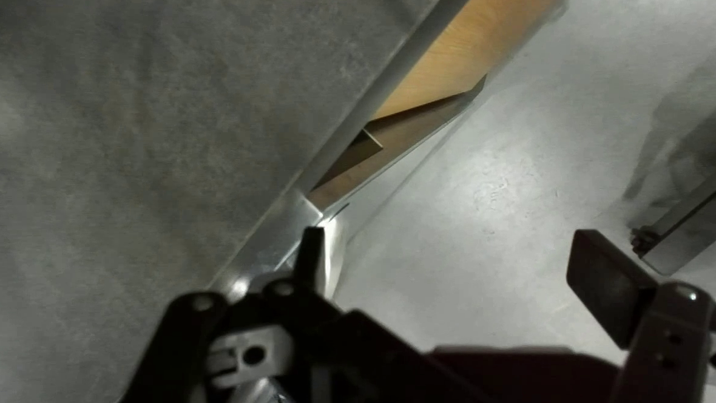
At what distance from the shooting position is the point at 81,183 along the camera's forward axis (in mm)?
215

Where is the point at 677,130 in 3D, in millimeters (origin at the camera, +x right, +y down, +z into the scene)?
(592, -132, 812)

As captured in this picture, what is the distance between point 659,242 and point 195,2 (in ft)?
2.941

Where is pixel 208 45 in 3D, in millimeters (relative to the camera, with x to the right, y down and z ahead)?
(-57, -59, 169)

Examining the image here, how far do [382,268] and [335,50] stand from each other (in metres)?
1.052

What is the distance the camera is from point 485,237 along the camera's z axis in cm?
102.2

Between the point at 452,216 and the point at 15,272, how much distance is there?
891 mm

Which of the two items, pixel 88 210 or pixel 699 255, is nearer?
pixel 88 210

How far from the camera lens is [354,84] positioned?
0.499 feet

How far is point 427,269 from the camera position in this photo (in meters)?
1.111

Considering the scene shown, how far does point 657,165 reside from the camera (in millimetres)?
838

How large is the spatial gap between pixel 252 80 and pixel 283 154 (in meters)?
0.030

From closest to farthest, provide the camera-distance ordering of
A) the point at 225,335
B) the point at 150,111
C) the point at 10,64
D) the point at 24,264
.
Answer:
the point at 225,335 → the point at 150,111 → the point at 10,64 → the point at 24,264

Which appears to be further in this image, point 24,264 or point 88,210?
point 24,264

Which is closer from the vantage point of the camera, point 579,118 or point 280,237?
point 280,237

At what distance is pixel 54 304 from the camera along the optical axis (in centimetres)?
24.8

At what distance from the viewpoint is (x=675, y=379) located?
0.254 feet

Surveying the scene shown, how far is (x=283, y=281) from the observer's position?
0.115 m

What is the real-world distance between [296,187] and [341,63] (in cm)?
5.2

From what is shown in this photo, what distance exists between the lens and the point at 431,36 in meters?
0.147

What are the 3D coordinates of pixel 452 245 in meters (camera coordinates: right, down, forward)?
(0.226, 0.105, 1.062)

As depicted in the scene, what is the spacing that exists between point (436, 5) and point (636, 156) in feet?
2.881

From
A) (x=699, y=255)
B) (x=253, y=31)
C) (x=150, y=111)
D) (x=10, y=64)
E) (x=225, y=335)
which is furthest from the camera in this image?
(x=699, y=255)
